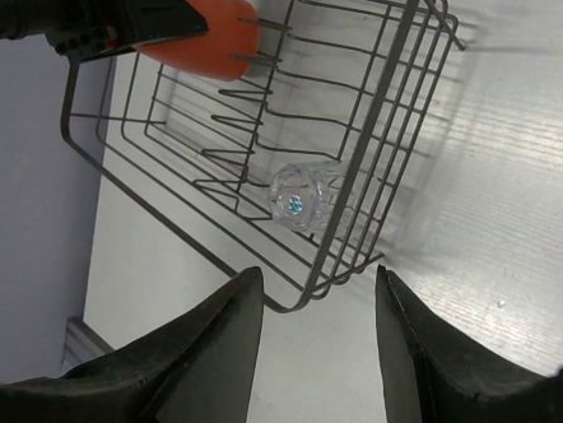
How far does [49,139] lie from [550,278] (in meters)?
0.678

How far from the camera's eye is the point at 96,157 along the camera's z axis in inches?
30.93

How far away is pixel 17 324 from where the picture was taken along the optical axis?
0.785m

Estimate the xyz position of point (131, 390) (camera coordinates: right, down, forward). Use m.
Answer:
(-0.018, 0.022, 0.063)

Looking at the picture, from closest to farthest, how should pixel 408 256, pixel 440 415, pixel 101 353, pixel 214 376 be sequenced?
pixel 440 415, pixel 214 376, pixel 408 256, pixel 101 353

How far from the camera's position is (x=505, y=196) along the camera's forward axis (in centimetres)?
34.3

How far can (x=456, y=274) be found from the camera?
0.369 metres

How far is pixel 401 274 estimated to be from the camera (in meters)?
0.403

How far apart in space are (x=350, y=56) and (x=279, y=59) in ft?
0.280

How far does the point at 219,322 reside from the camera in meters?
0.101

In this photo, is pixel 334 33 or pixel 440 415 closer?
pixel 440 415

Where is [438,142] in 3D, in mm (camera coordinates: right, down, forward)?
(123, -54, 381)

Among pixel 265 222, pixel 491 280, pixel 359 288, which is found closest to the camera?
pixel 491 280

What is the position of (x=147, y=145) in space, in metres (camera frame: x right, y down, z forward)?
(-0.174, -0.086, 0.678)

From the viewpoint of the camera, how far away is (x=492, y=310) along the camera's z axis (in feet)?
1.144

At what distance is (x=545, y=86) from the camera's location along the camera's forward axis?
324mm

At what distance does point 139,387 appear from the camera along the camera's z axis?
2.57 inches

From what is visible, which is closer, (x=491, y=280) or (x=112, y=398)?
(x=112, y=398)

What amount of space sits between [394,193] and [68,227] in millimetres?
573

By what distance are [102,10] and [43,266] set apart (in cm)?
52.3

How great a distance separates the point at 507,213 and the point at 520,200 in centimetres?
1.3

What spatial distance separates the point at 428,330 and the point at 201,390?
43 millimetres

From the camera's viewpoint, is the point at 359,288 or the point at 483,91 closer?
the point at 483,91
